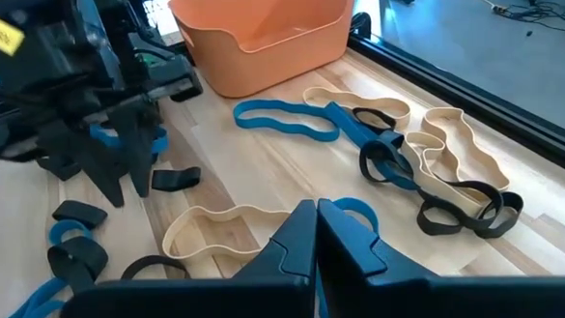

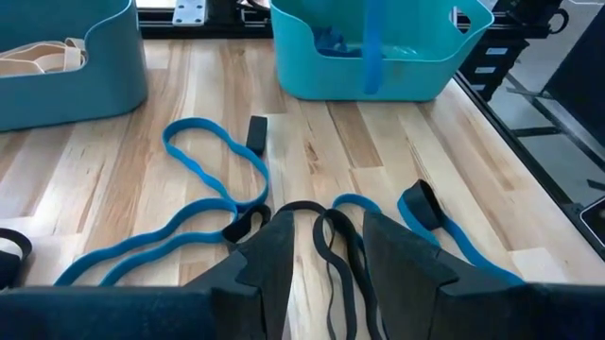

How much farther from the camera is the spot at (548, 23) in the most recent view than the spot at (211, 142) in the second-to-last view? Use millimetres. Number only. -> 194
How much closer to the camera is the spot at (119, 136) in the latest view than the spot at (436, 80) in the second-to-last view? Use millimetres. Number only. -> 86
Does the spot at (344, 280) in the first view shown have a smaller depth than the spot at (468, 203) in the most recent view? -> yep
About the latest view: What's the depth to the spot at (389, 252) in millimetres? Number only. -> 81
